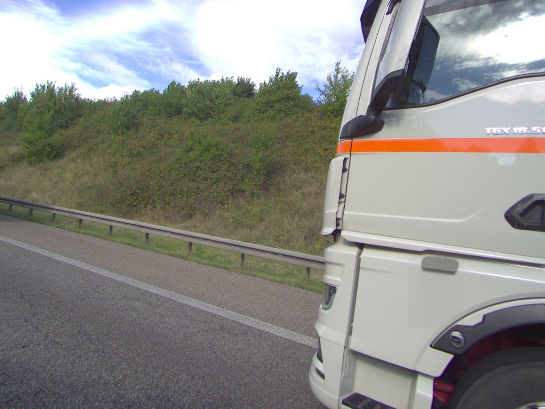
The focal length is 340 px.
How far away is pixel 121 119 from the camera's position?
29482 millimetres

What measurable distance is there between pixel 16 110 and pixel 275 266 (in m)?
58.6

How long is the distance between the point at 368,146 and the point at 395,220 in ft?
1.63

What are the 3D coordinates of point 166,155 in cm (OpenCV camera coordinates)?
(-726, -321, 2266)

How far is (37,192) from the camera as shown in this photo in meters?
22.0

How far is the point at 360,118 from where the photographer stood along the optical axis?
235 centimetres

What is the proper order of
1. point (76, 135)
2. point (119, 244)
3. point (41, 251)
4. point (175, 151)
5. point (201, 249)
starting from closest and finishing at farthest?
1. point (41, 251)
2. point (119, 244)
3. point (201, 249)
4. point (175, 151)
5. point (76, 135)

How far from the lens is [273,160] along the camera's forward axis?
19071 millimetres

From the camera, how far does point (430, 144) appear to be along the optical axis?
82.1 inches

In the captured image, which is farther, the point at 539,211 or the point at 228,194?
the point at 228,194

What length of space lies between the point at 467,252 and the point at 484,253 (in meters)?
0.08

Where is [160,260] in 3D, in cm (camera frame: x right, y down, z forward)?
(-294, 140, 857)

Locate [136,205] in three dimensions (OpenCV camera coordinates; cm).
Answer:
(-693, 3, 1672)

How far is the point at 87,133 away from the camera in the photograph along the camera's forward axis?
3388 centimetres

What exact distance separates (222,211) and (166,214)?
2.64 m

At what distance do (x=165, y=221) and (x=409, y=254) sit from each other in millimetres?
14741

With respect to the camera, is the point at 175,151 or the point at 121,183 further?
the point at 175,151

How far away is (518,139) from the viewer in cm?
188

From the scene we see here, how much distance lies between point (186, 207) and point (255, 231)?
410 centimetres

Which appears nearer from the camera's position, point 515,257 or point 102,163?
point 515,257

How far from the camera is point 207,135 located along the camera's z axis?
64.1 feet

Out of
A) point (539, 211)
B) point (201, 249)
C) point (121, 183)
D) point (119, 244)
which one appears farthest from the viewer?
point (121, 183)

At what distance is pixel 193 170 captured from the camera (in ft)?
58.6
